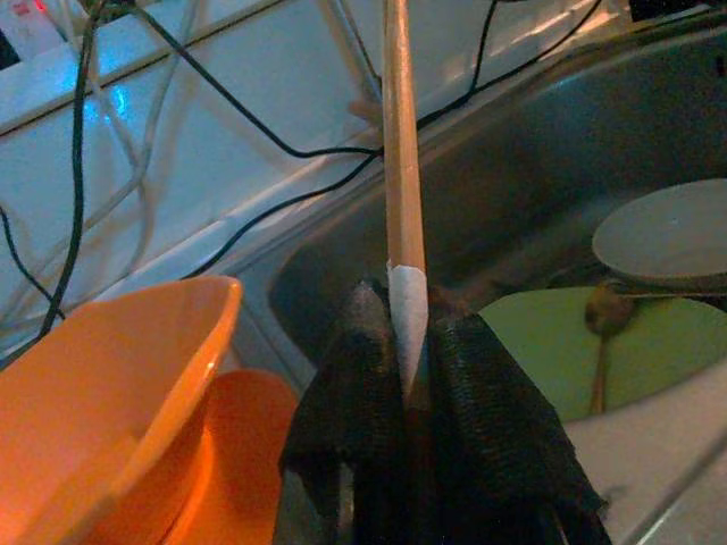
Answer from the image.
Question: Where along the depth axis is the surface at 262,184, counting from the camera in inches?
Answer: 21 in

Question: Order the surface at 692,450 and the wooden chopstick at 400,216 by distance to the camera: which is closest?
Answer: The wooden chopstick at 400,216

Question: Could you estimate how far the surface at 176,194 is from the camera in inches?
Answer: 19 in

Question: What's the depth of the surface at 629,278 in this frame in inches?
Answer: 16 in

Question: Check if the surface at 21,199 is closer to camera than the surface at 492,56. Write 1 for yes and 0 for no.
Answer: 1

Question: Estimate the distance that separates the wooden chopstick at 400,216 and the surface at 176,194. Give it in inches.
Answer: 18 in

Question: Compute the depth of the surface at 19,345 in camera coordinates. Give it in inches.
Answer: 17 in

